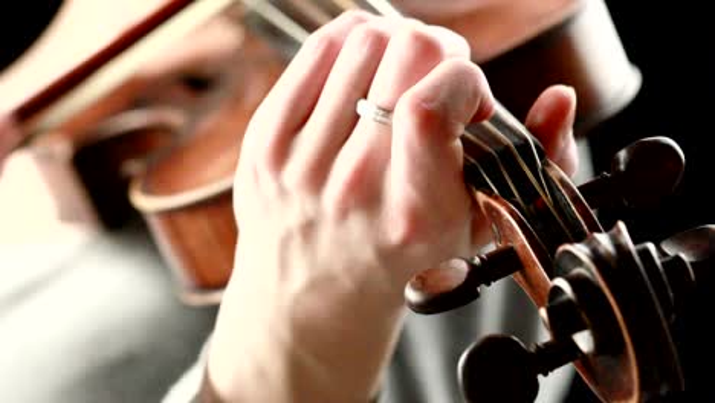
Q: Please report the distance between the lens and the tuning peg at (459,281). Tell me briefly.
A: The distance from the camera to the tuning peg at (459,281) is 19.2 in.
